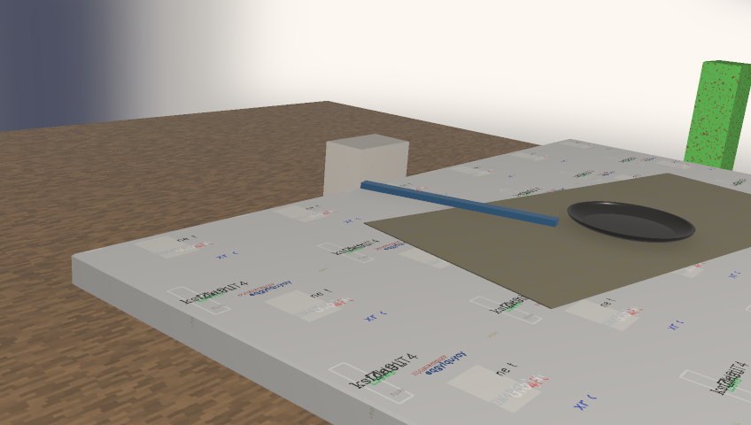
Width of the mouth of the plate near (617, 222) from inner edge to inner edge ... 13 cm
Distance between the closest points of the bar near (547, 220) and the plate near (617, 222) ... 1 cm
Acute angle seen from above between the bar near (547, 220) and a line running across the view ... 25°
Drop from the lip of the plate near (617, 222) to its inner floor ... 1 cm
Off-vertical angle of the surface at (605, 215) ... 87°
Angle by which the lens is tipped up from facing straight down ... 73°
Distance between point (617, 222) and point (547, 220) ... 9 cm
